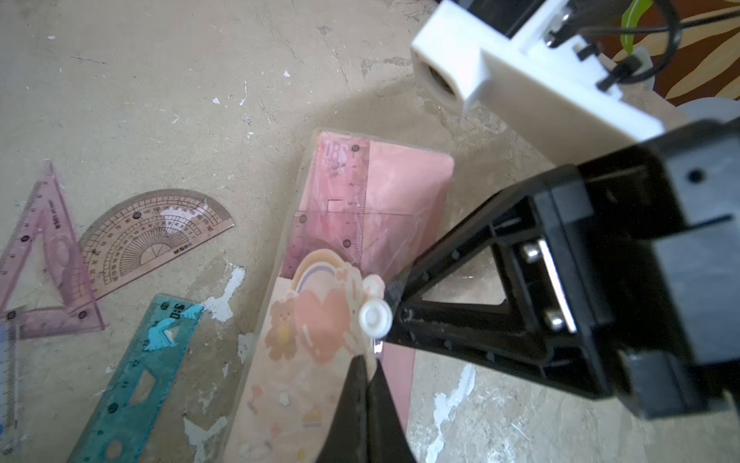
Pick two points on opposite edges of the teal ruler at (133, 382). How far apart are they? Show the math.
Actual size ≈ 3.2 cm
Edge pixels: (113, 372), (164, 399)
Size in the image = √((164 - 113)² + (399 - 372)²) = 58 px
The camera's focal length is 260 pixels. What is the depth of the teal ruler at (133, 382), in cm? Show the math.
Distance from the camera = focal length · actual size / size in the image = 260 · 3.2 / 58 = 14.3 cm
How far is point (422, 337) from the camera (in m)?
0.110
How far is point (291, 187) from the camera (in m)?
0.205
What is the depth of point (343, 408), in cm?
7.0
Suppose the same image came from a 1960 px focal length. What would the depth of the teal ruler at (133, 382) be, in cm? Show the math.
Distance from the camera = focal length · actual size / size in the image = 1960 · 3.2 / 58 = 108.1 cm
